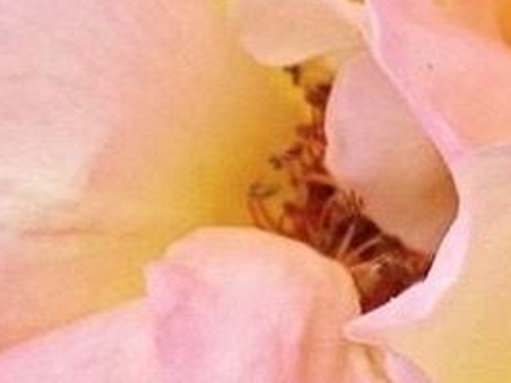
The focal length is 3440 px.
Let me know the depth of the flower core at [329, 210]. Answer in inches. approximately 9 in
